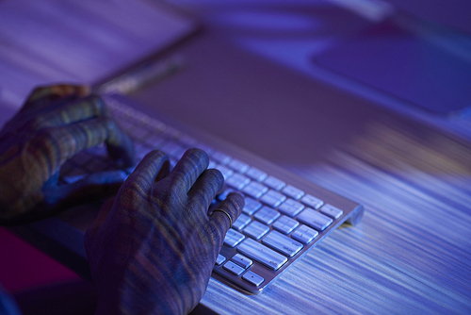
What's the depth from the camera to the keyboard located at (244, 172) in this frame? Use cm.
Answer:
62.3cm
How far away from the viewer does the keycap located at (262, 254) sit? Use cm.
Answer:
54.4cm
